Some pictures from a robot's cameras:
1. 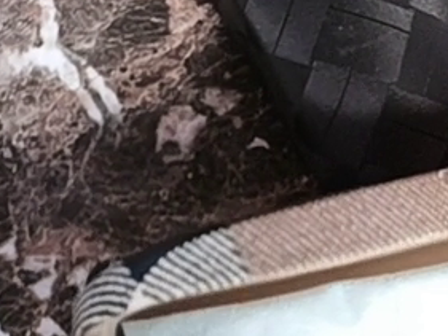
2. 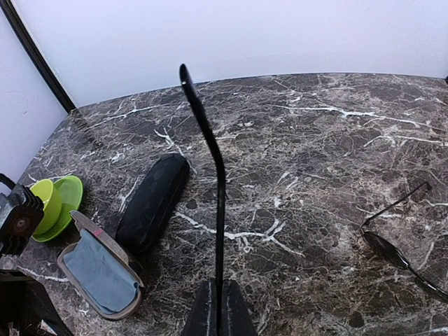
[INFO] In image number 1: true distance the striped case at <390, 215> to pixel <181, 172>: 7.2cm
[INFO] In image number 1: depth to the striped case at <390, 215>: 8.7cm
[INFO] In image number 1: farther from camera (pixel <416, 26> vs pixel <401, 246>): pixel <416, 26>
